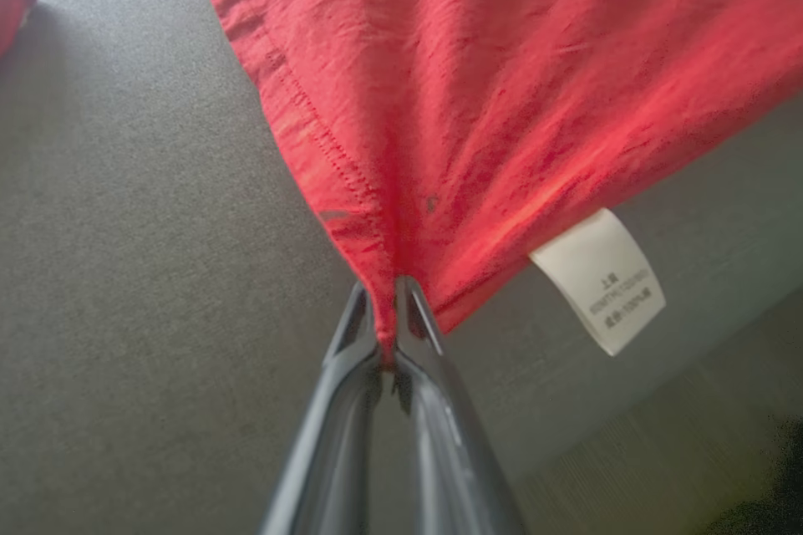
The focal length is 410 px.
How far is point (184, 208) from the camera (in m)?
0.15
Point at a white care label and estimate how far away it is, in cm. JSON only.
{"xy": [600, 280], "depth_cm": 10.2}
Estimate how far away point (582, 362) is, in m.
0.15
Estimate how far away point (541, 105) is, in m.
0.14
